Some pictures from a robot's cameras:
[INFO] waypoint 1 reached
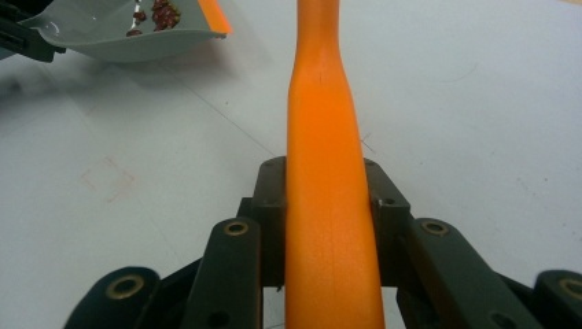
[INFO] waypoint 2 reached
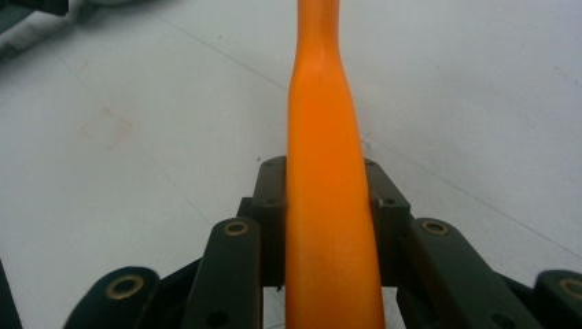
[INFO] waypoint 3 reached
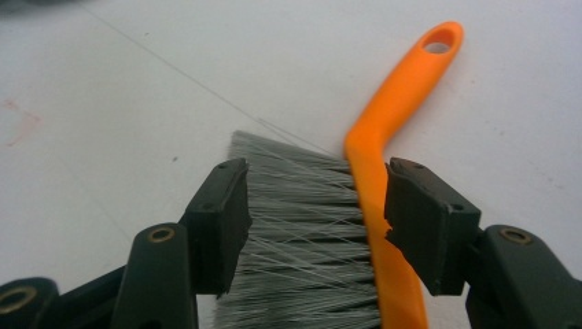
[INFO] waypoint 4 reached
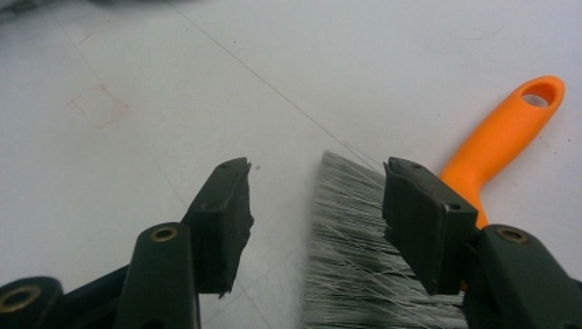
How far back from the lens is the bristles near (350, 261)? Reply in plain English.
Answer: From the viewpoint of this photo, the bristles near (350, 261) is 14.1 cm away.
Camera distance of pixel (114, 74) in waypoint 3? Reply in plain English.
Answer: The depth of pixel (114, 74) in waypoint 3 is 21.2 cm.
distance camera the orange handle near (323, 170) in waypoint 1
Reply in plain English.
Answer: In camera coordinates, the orange handle near (323, 170) in waypoint 1 has a depth of 8.6 cm.
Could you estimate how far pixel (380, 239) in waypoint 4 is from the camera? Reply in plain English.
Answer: Relative to the camera, pixel (380, 239) in waypoint 4 sits at a depth of 14.6 cm.
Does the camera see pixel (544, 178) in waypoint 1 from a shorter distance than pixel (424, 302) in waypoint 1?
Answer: Nope
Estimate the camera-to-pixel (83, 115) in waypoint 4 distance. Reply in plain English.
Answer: From where the picture was taken, pixel (83, 115) in waypoint 4 is about 20.6 cm away.
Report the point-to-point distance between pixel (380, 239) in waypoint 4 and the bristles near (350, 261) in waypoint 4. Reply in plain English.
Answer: The segment joining pixel (380, 239) in waypoint 4 and the bristles near (350, 261) in waypoint 4 has a length of 1.9 cm.
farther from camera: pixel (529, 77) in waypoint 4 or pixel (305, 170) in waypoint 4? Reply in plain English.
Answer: Of pixel (529, 77) in waypoint 4 and pixel (305, 170) in waypoint 4, the more distant from the viewpoint is pixel (529, 77) in waypoint 4.
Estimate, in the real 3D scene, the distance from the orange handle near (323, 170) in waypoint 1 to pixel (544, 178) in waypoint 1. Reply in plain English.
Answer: The segment joining the orange handle near (323, 170) in waypoint 1 and pixel (544, 178) in waypoint 1 has a length of 17.2 cm.
